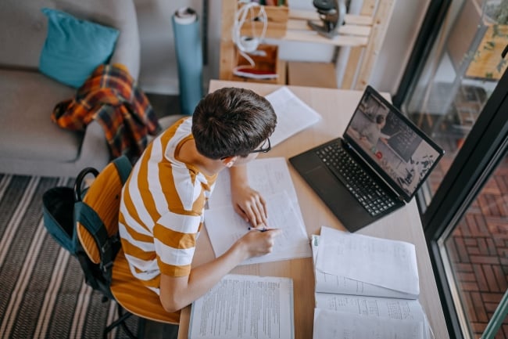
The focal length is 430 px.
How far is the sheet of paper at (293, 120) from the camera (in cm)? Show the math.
Endpoints: (270, 143), (320, 115)
Physical size ≈ 21.3 cm
Size in the image = sqrt((320 - 270)^2 + (143 - 115)^2) = 57 px
Distance from the camera = focal length * physical size / size in the image = 430 * 21.3 / 57 = 160.7 cm
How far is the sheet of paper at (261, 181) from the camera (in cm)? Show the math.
Endpoints: (207, 203), (300, 209)
Physical size ≈ 30.5 cm
Size in the image = sqrt((300 - 207)^2 + (209 - 203)^2) = 93 px
Distance from the camera = focal length * physical size / size in the image = 430 * 30.5 / 93 = 141.0 cm
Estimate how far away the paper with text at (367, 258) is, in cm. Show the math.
Endpoints: (314, 258), (417, 266)
Physical size ≈ 29.4 cm
Size in the image = sqrt((417 - 314)^2 + (266 - 258)^2) = 103 px
Distance from the camera = focal length * physical size / size in the image = 430 * 29.4 / 103 = 122.7 cm
